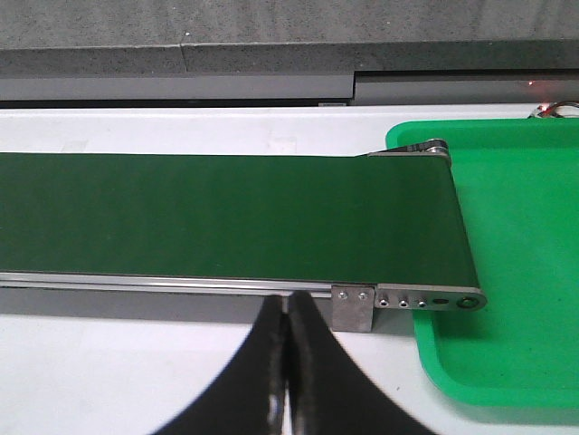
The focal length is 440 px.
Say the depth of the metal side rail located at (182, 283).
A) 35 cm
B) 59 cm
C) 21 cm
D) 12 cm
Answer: A
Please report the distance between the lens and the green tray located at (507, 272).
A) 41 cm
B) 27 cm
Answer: A
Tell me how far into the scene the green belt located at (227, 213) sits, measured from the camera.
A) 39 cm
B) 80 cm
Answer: A
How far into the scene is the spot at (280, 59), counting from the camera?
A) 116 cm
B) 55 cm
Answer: B
